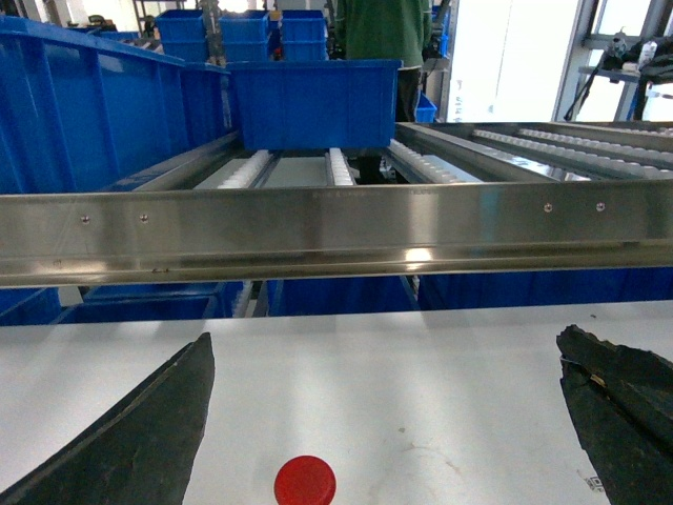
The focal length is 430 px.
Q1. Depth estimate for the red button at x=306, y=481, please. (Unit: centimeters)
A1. I'd say 26.1 cm.

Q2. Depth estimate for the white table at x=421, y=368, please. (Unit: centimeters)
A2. I'd say 44.2 cm.

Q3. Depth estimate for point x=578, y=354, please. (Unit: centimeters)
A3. I'd say 9.1 cm.

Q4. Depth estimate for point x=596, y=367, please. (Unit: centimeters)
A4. I'd say 8.7 cm.

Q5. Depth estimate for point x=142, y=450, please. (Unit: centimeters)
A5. I'd say 7.5 cm.

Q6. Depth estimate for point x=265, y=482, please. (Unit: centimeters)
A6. I'd say 33.4 cm.

